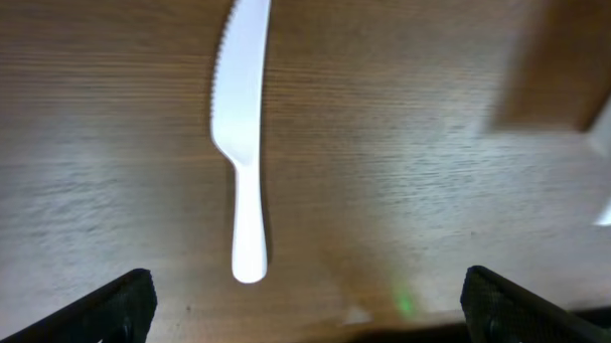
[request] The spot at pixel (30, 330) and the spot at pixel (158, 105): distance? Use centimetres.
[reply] About 10.6 cm
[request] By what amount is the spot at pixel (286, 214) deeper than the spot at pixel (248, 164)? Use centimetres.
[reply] About 2.8 cm
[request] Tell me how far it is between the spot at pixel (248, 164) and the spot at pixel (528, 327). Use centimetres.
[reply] About 13.4 cm
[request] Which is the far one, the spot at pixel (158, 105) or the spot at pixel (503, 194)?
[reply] The spot at pixel (503, 194)
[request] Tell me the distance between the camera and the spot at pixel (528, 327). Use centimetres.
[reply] About 6.8 cm
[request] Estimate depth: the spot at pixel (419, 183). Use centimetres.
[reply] About 20.2 cm
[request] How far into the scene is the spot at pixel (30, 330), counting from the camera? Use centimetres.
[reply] About 6.2 cm
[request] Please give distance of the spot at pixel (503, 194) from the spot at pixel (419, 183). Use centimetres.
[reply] About 6.9 cm
